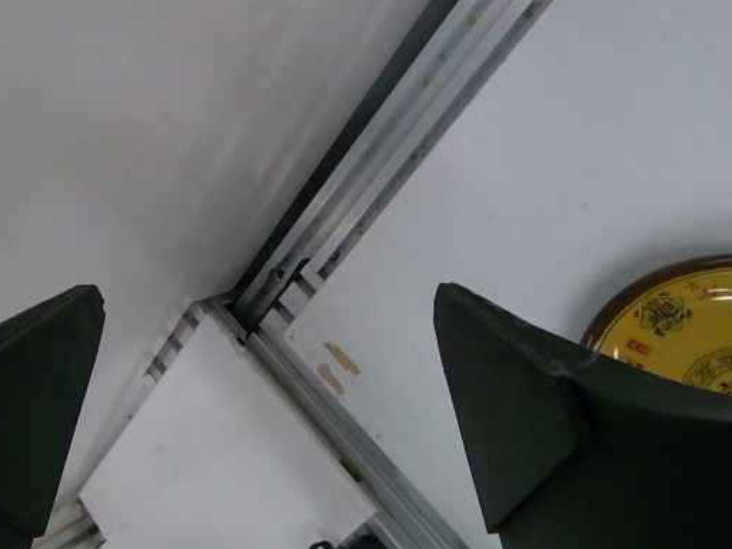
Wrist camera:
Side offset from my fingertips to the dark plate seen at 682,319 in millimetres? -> 203 mm right
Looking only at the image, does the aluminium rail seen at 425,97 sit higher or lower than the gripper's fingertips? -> higher
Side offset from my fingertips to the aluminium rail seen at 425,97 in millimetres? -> 99 mm right
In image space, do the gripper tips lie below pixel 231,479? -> no
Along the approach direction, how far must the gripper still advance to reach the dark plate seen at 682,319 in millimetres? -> 57 mm
